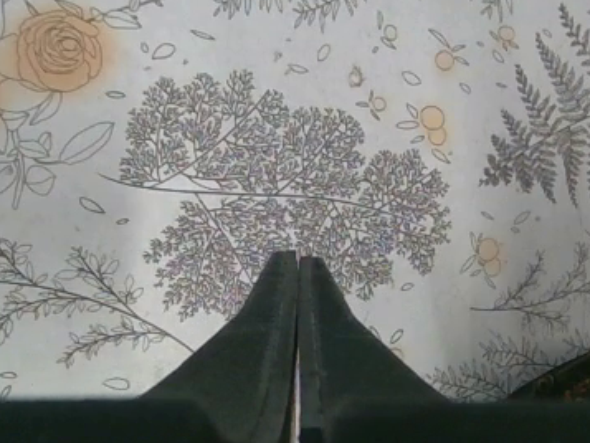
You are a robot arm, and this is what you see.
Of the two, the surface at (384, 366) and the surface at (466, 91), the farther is the surface at (466, 91).
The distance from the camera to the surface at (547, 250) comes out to 305 millimeters.
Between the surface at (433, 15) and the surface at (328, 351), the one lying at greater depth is the surface at (433, 15).
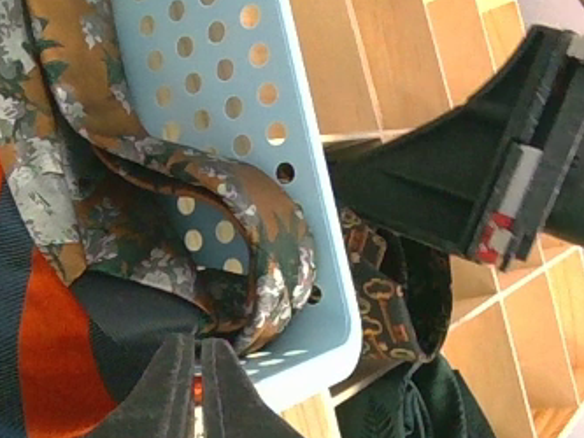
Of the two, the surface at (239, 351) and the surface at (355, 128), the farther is the surface at (355, 128).
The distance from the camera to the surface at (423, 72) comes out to 501 millimeters.
